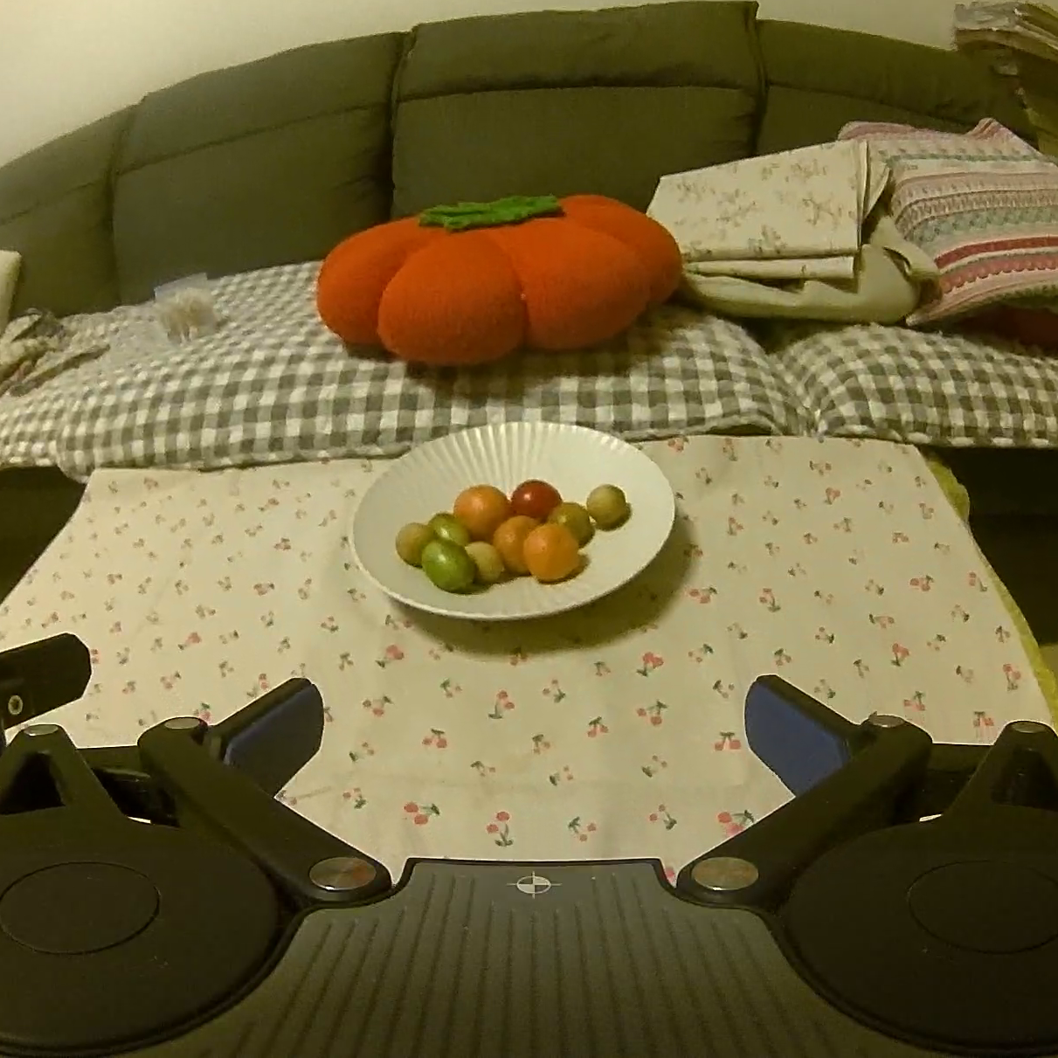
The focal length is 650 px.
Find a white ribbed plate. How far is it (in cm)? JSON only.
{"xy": [576, 460], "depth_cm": 48.6}
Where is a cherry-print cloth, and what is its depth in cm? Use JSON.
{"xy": [823, 563], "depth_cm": 41.3}
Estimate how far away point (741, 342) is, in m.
0.623
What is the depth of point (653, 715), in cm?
33.3
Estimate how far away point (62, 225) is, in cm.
94.5
